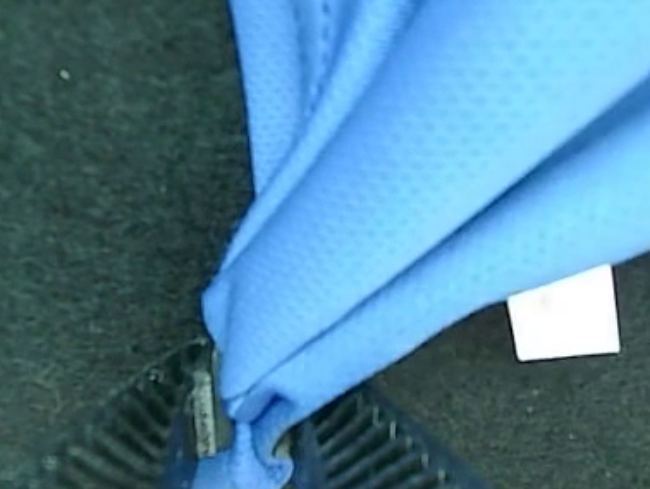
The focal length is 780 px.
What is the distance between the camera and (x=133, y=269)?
131 mm

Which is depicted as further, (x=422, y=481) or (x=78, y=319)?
(x=78, y=319)

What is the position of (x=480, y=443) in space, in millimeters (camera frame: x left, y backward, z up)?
(-32, -162, -41)

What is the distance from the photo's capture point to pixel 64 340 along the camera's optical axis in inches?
5.39

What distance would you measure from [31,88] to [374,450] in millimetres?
71

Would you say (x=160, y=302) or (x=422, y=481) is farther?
(x=160, y=302)

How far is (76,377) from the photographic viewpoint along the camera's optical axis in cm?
14.1

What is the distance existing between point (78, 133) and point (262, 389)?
0.156 feet

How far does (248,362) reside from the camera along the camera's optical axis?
0.11m

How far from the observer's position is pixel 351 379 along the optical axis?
113 millimetres

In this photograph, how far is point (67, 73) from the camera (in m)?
0.11

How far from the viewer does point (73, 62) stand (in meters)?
0.11

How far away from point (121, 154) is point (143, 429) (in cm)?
4.3

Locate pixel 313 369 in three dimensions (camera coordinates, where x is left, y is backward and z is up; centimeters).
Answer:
(0.2, -11.1, -1.8)

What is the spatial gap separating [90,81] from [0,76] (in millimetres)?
13

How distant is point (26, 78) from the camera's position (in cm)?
11.3
